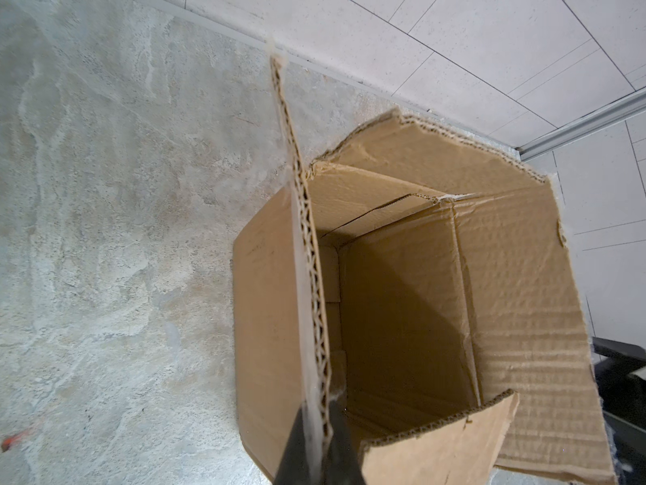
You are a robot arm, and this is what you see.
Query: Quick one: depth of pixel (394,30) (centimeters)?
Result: 38.8 centimeters
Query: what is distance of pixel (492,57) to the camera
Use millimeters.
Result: 452 millimeters
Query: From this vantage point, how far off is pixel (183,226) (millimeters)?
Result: 254 millimeters
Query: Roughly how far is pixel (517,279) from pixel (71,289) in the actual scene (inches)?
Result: 12.7 inches
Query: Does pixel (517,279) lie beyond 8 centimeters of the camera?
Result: Yes
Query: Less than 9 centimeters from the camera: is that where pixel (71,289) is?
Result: No
